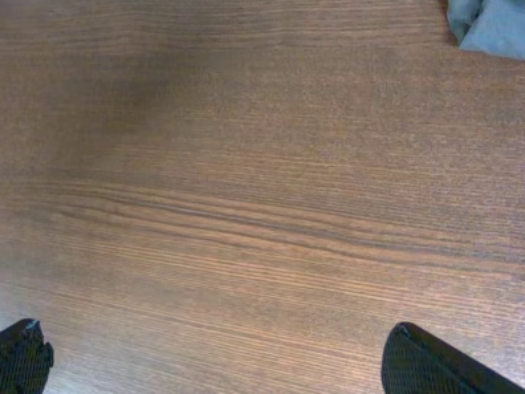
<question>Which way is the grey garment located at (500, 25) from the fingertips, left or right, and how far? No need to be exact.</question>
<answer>19 centimetres to the right.</answer>
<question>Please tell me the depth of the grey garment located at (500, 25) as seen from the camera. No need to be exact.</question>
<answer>Roughly 29 centimetres.</answer>
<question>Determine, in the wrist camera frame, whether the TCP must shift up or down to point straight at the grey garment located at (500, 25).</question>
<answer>Up.</answer>
